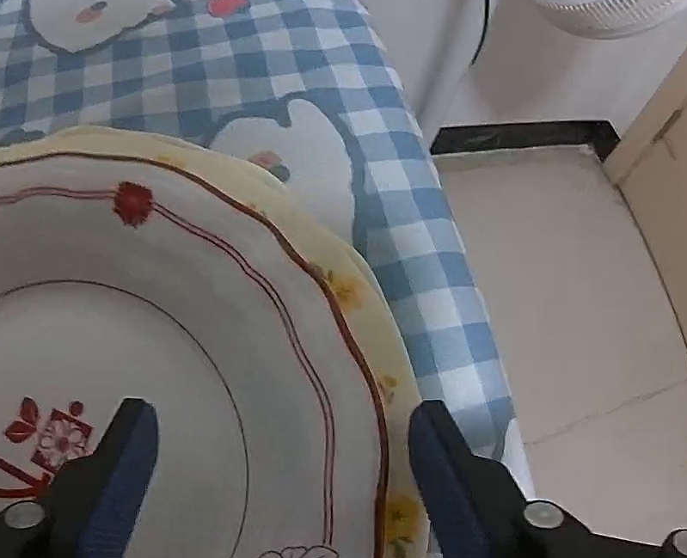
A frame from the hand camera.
Q: Is the surface at (466, 289) farther from the camera than the surface at (521, 406)?
A: Nope.
Q: Which lies at the greater depth: the surface at (523, 209) or the surface at (72, 32)?
A: surface at (523, 209)
Q: Let me check the distance from the surface at (466, 289) to the surface at (279, 321). Use cm. Digits only.
A: 8.9
